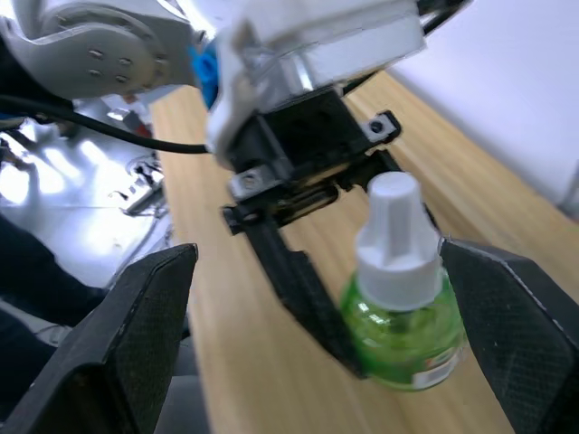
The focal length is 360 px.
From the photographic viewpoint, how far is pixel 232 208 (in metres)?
0.150

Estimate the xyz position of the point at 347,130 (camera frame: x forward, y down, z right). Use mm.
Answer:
(142, -34, 23)

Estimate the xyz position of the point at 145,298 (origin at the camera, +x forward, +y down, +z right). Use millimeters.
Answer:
(69, 16, -29)

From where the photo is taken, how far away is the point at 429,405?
0.209m

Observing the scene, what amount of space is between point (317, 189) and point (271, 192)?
2.5 cm

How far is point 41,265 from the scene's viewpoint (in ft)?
2.816

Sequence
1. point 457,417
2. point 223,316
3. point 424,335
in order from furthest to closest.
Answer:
point 223,316 > point 457,417 > point 424,335

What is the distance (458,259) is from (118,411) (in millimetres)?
84

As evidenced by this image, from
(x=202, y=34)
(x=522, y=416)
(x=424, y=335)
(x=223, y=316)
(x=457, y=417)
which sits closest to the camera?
(x=522, y=416)

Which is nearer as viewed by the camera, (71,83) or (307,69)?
(307,69)

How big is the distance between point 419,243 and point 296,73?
0.062 meters

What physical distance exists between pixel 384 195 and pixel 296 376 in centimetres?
18.5

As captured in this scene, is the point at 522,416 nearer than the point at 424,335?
Yes

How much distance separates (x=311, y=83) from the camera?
8.9 centimetres

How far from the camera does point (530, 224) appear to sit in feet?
0.825

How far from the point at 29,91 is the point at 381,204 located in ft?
0.648

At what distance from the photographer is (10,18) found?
163 mm

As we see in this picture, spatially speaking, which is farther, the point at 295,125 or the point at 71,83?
the point at 71,83

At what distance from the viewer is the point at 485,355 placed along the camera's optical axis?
8.1 cm

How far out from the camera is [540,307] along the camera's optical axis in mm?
63

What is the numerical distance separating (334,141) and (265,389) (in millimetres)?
185

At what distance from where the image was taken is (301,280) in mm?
140

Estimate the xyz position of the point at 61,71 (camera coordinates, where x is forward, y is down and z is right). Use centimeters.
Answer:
(17.7, -7.3, -11.6)
